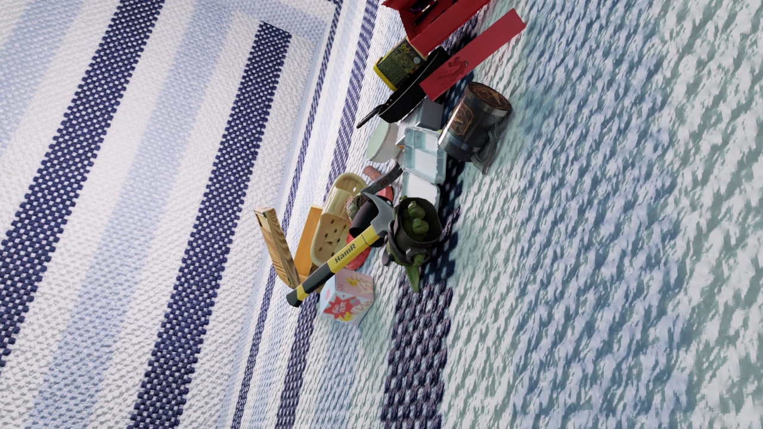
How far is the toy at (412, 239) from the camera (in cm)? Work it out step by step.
Edges: (403, 197), (417, 292)
True size: about 17.2 cm
Size in pixels = sqrt((417 - 403)^2 + (292 - 197)^2) = 96 px
Focal length: about 550 px
Depth = focal length * true size / size in pixels = 550 * 17.2 / 96 = 98.5 cm
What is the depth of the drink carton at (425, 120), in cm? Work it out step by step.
Edges: (397, 146), (441, 104)
True size: about 13.3 cm
Size in pixels = sqrt((441 - 397)^2 + (146 - 104)^2) = 61 px
Depth = focal length * true size / size in pixels = 550 * 13.3 / 61 = 119.9 cm
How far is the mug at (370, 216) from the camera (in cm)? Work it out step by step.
Edges: (386, 199), (370, 245)
True size: about 11.0 cm
Size in pixels = sqrt((386 - 370)^2 + (245 - 199)^2) = 49 px
Depth = focal length * true size / size in pixels = 550 * 11.0 / 49 = 123.5 cm
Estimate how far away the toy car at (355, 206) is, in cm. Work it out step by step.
Edges: (361, 193), (347, 214)
True size: about 6.1 cm
Size in pixels = sqrt((361 - 347)^2 + (214 - 193)^2) = 25 px
Depth = focal length * true size / size in pixels = 550 * 6.1 / 25 = 134.2 cm
